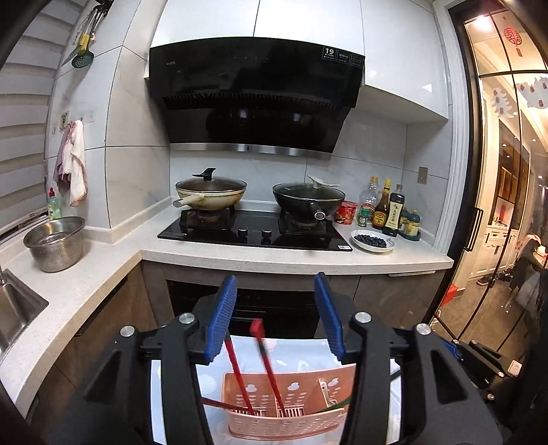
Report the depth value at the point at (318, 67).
Looks like 65.0 centimetres.
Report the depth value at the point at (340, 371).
Looks like 22.5 centimetres.
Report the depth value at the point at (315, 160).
Looks like 115.3 centimetres.
